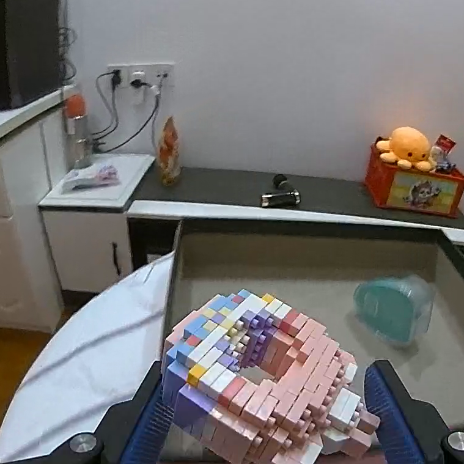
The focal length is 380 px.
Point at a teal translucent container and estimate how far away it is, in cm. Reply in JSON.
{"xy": [392, 309], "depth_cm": 30.6}
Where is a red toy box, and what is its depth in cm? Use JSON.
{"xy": [417, 189], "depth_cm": 119.9}
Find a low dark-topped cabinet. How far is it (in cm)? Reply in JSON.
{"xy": [326, 198], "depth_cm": 124.6}
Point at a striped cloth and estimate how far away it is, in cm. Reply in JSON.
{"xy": [63, 357], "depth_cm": 27.1}
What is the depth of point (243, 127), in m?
1.281
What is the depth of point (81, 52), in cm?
106.3
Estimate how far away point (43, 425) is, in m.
0.218
